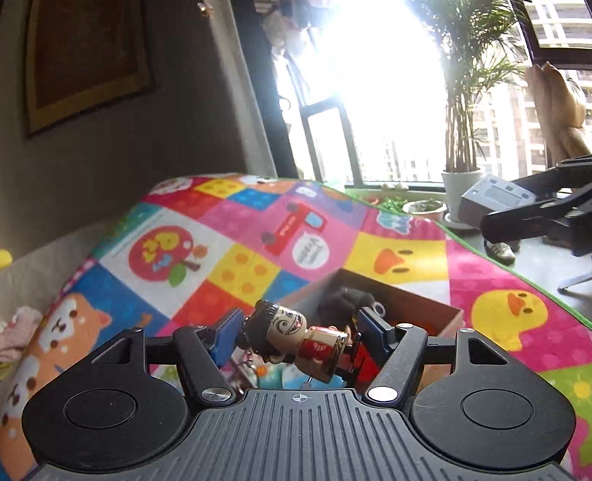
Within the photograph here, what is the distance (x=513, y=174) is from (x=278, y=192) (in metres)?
1.97

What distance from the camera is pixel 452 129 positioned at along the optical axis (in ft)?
5.25

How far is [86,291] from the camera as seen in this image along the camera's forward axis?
0.38 m

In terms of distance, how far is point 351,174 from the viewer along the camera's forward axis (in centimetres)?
304.5

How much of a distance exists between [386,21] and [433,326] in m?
2.56

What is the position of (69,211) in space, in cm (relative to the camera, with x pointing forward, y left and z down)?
(94.9, 100.2, -13.1)

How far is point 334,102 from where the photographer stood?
106.63 inches

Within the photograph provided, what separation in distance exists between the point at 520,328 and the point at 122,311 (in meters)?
0.57

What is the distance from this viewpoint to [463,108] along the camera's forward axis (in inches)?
58.18

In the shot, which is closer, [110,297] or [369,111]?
[110,297]

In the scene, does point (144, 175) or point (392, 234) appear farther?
point (144, 175)

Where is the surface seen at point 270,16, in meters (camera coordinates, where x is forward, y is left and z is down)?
(1.891, 0.224, -1.961)

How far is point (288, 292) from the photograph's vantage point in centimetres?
48.1

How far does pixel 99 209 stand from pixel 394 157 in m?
2.53

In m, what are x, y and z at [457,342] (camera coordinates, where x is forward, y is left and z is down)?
(0.081, -0.055, 0.035)

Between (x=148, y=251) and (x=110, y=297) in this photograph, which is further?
(x=148, y=251)

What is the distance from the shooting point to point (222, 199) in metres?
0.61

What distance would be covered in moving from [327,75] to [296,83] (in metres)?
0.43

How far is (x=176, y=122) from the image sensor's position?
3.899 feet

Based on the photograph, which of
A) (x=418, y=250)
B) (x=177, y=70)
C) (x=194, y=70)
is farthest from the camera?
(x=177, y=70)

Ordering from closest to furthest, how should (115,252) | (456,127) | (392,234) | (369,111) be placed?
(115,252) → (392,234) → (456,127) → (369,111)

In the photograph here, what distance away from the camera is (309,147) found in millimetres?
3371

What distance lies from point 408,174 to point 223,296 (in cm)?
257.3
